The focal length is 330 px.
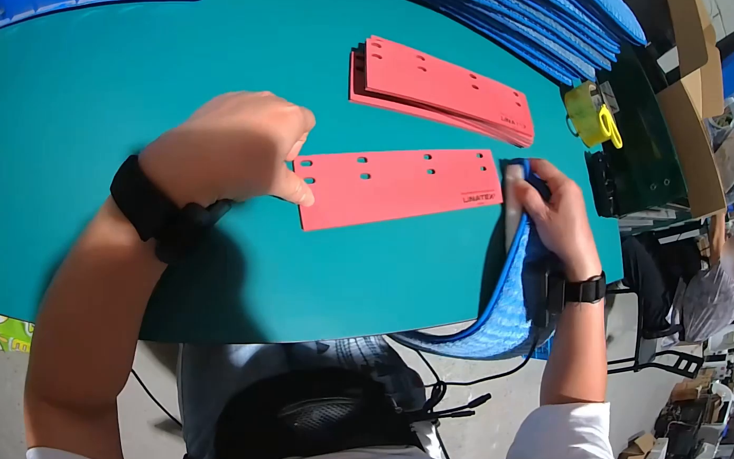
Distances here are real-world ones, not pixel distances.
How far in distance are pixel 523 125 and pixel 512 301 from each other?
0.206 metres

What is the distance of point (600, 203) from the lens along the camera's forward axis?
439 mm

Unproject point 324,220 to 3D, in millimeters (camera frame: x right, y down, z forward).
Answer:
(-34, -7, 260)

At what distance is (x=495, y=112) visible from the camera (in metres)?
0.326

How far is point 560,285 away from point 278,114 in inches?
11.47

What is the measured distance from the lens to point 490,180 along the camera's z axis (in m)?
0.337

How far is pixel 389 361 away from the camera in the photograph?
1.486 feet

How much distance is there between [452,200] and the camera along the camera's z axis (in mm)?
311

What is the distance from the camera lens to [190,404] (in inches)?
13.20

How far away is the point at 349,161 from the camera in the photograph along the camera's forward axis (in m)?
0.278

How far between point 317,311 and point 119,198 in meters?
0.168

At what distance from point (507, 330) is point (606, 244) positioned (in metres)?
0.294

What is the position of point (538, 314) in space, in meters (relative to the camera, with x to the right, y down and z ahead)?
(0.182, 0.093, 0.304)

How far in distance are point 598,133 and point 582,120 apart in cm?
3.7

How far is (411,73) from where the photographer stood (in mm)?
291

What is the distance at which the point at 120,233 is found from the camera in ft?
0.405

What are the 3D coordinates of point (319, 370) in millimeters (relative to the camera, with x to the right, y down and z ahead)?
(-62, 192, 410)

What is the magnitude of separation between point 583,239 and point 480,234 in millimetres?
111
